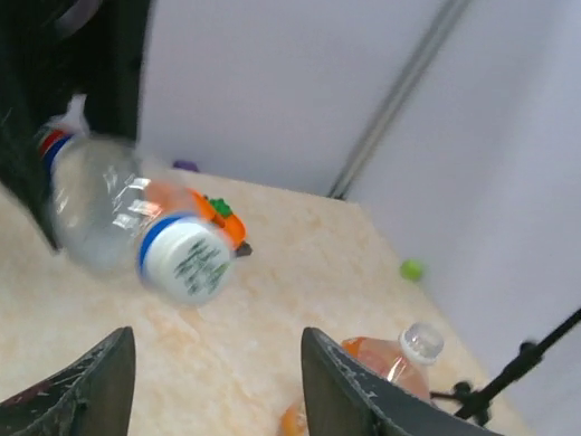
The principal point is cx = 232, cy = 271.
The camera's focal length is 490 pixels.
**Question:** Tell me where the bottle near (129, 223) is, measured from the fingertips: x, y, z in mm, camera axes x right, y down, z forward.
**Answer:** (-34, -38, 30)

